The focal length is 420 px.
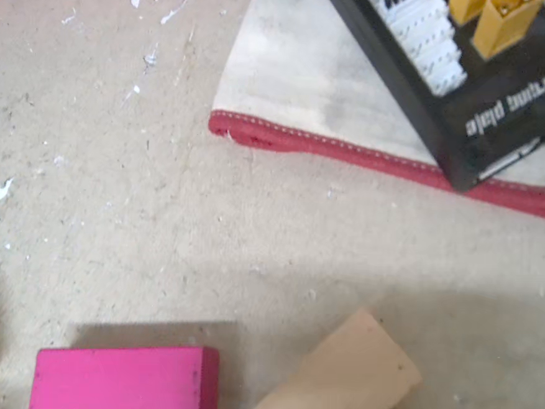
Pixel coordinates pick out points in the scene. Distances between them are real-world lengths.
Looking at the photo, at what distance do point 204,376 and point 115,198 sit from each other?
81mm

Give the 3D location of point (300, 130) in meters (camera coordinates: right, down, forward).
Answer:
(0.010, -0.023, 0.150)

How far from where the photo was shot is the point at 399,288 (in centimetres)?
13.4

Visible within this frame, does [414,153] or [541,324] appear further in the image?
[414,153]

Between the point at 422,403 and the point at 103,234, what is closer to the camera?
the point at 422,403

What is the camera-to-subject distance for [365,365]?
11.5 centimetres

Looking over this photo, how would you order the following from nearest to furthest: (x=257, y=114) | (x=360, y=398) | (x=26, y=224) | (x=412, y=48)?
(x=360, y=398) < (x=412, y=48) < (x=257, y=114) < (x=26, y=224)

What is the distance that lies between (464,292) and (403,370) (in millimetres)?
34

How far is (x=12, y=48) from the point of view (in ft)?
0.722

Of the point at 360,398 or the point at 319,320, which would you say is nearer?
the point at 360,398

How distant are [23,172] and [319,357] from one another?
0.500 feet

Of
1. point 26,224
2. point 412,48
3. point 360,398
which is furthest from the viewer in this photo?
point 26,224

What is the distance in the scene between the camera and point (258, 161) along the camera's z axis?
163 millimetres

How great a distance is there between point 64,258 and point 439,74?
0.150 metres

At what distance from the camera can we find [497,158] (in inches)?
4.67

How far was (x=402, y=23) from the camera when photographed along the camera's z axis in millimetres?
136

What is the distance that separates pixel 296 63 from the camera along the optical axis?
0.159 m

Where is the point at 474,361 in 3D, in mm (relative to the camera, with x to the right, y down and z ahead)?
(60, 44, 121)

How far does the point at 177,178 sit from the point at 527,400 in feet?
0.450

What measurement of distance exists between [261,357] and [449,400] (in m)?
0.059

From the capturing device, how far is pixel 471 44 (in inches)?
5.13

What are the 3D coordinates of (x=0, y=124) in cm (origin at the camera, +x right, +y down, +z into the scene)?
(-12.7, -3.4, 20.3)

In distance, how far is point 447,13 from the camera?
13.5 cm
